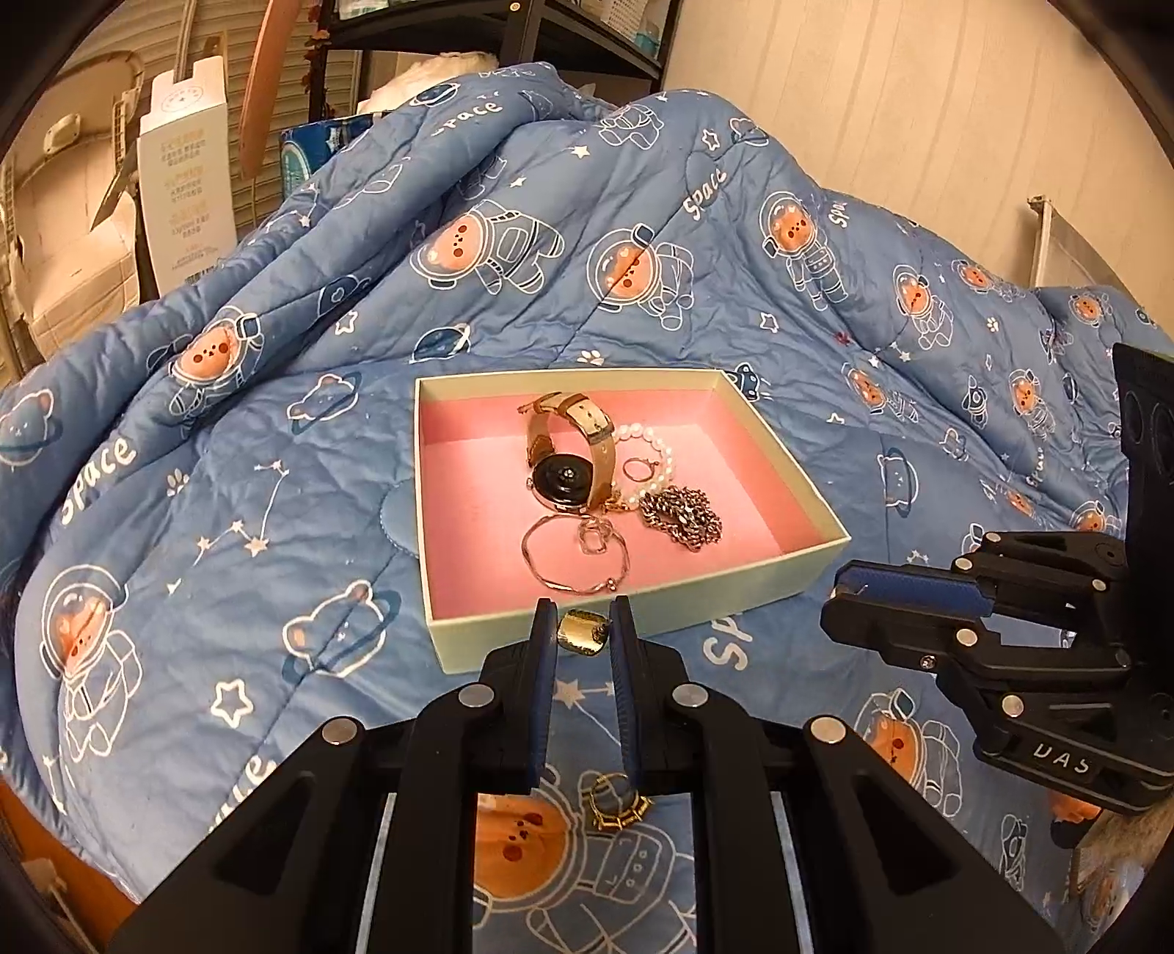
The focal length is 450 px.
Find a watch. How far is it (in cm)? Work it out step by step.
Position in the image: (569, 481)
Edges: (562, 392), (579, 512)
Size in the image = √((579 - 562)² + (512 - 392)²) = 121 px
Physical size ≈ 6.5 cm
Depth = focal length × physical size / size in the image = 450 × 6.5 / 121 = 24.2 cm
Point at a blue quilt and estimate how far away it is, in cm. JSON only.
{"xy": [210, 564], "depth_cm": 16.6}
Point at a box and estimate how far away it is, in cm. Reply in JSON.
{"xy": [475, 501], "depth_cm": 24.0}
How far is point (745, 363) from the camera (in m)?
0.386
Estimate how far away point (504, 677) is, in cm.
8.8
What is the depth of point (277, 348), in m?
0.251
